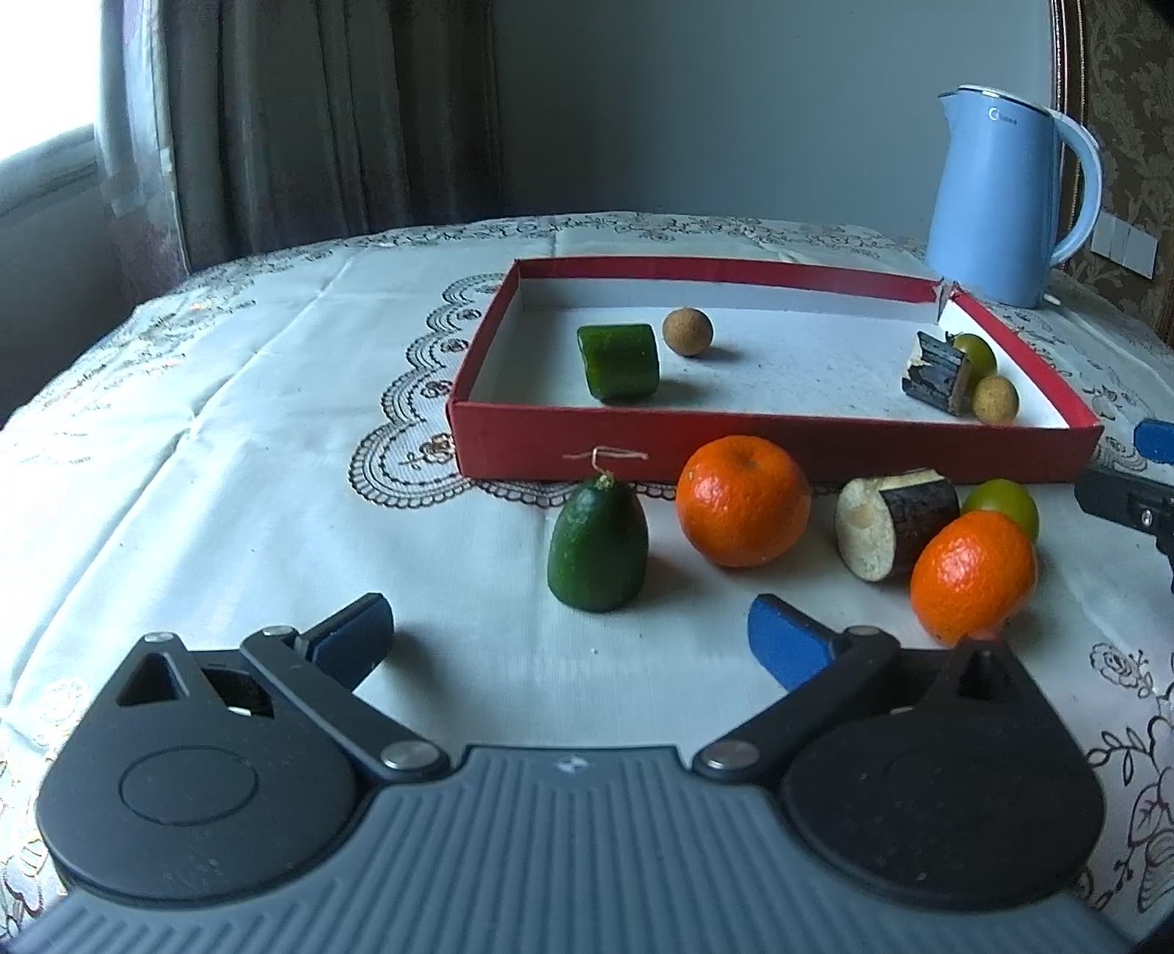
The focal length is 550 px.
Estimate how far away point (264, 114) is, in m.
0.58
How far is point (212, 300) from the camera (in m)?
0.44
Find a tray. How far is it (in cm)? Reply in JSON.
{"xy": [813, 346], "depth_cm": 30.2}
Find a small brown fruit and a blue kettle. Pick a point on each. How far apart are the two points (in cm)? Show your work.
Small brown fruit: at (687, 329), depth ≈ 27.4 cm
Blue kettle: at (996, 213), depth ≈ 39.0 cm
Offset across the image ≈ 42.0 cm
Depth offset = 39.0 - 27.4 = 11.6 cm
Distance = √(offset across the image² + depth offset²) = √(42.0² + 11.6²) = 43.6 cm
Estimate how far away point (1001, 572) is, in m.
0.12
